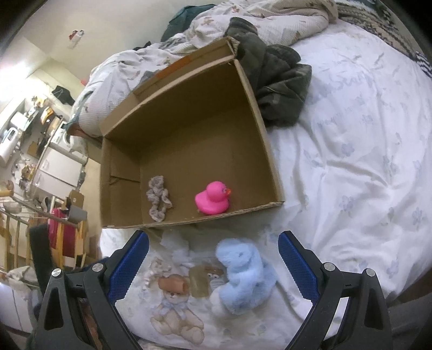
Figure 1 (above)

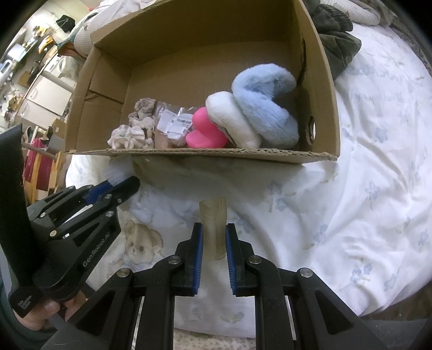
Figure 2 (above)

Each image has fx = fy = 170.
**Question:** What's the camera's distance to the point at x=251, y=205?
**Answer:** Somewhere near 160 millimeters.

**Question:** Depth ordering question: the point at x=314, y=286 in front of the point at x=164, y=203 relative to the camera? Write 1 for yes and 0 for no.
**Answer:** 1

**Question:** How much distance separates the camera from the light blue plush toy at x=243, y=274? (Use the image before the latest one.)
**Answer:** Looks like 136 millimeters.

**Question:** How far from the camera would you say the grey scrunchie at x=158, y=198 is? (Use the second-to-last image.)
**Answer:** Close to 301 millimeters.

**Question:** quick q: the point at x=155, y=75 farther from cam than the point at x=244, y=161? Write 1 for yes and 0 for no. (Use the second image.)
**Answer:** 1

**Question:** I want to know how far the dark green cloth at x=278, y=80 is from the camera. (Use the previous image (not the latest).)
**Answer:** Looks like 219 millimeters.

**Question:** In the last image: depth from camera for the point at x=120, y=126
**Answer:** Maybe 192 millimeters.

